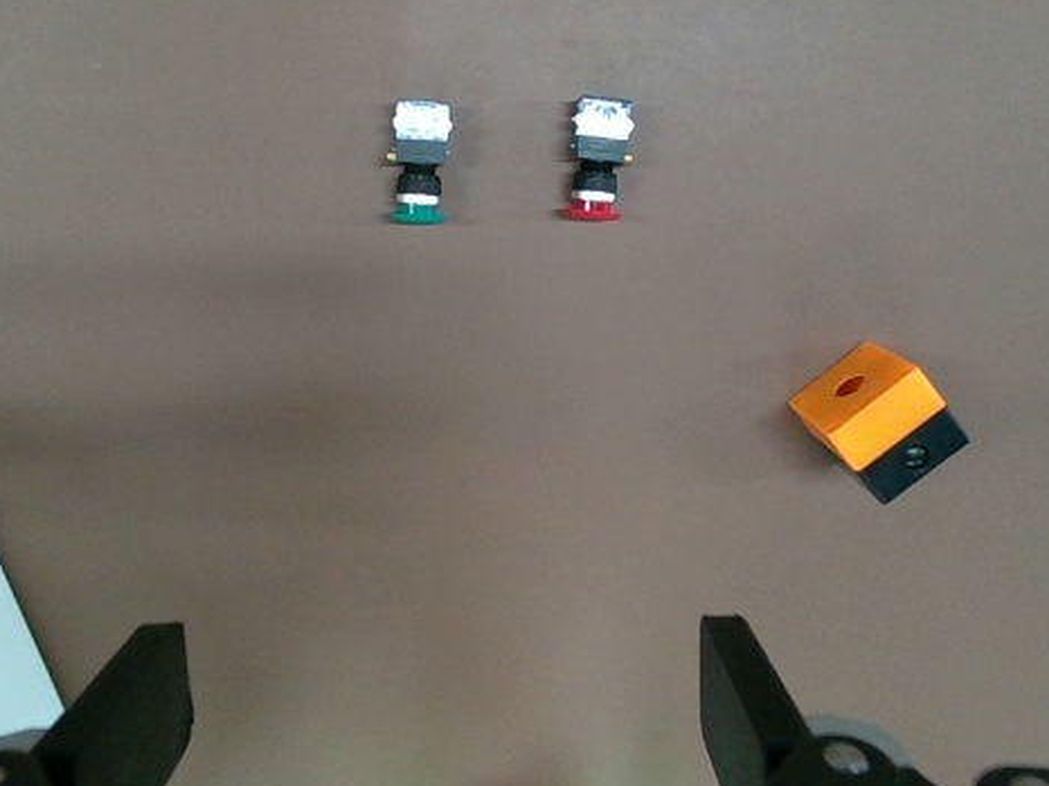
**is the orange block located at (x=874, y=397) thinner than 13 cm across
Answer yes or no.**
Yes

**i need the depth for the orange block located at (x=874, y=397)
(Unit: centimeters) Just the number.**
55

